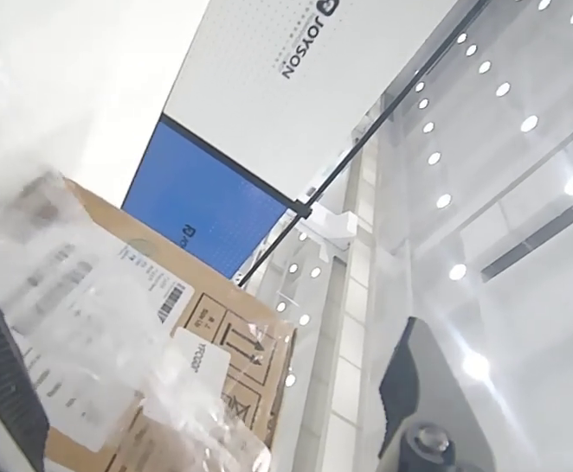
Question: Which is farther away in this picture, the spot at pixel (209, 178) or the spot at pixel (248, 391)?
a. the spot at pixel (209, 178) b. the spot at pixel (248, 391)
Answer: a

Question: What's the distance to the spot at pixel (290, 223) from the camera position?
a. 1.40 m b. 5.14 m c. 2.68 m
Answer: c

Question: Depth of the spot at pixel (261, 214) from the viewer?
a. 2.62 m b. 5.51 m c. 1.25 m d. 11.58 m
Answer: a

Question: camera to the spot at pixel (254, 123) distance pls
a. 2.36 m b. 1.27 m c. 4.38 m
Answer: a

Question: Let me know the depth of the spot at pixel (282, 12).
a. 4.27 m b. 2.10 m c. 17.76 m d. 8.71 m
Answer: b

